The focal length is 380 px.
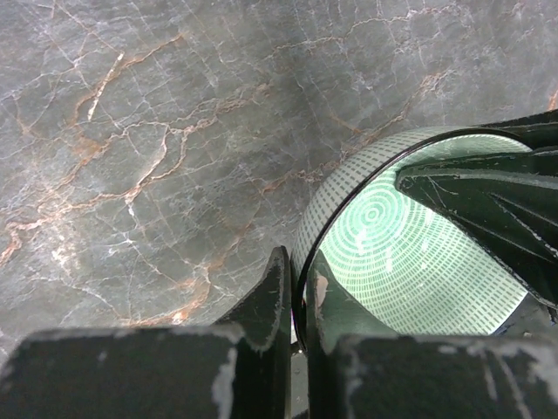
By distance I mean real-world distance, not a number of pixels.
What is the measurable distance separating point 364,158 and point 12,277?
0.526ft

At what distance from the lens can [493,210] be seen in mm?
138

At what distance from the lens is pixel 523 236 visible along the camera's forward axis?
0.14m

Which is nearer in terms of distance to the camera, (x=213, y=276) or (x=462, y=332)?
(x=462, y=332)

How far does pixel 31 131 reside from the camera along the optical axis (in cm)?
16.7

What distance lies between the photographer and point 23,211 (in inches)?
6.70

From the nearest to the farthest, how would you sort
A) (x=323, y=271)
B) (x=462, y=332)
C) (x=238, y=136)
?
(x=323, y=271) → (x=462, y=332) → (x=238, y=136)

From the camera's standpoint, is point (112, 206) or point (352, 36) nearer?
point (112, 206)

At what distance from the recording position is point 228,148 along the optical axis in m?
0.19

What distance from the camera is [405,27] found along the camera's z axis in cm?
21.4

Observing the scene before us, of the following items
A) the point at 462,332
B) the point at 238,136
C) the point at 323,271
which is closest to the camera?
the point at 323,271

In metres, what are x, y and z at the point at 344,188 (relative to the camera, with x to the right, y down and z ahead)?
(0.020, -0.007, 0.115)

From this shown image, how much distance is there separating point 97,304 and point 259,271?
0.08 meters

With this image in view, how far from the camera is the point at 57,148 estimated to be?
0.560 ft

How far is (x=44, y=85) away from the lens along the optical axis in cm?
16.6

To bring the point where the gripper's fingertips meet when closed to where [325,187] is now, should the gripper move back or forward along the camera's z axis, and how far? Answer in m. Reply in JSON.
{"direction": "back", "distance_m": 0.023}

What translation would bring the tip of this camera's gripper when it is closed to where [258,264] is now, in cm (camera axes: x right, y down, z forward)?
(-2.0, 1.1, 5.8)

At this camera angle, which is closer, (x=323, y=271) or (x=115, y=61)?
(x=323, y=271)

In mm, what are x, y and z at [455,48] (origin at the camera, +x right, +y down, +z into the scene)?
(110, -100, 226)

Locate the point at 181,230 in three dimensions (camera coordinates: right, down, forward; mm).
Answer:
(-48, 10, 192)

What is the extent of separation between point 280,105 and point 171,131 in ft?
0.19

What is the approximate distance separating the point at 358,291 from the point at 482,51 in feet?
0.59

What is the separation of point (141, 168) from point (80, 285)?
61mm

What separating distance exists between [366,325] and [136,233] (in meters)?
0.14

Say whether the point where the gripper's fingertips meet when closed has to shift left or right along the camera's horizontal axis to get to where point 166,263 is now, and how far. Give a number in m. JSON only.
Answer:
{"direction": "left", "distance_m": 0.064}

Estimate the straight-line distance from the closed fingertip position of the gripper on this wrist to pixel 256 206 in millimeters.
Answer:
60

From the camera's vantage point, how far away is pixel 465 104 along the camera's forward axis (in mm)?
234
